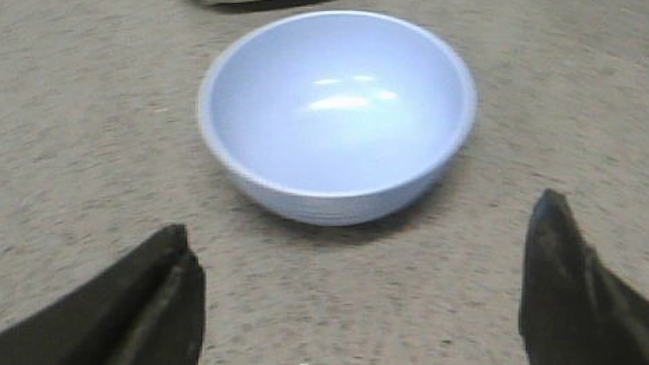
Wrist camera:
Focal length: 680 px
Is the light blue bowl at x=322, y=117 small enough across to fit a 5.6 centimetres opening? No.
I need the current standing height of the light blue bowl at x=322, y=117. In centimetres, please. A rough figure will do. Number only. 6
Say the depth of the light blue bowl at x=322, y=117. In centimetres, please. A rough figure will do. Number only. 39
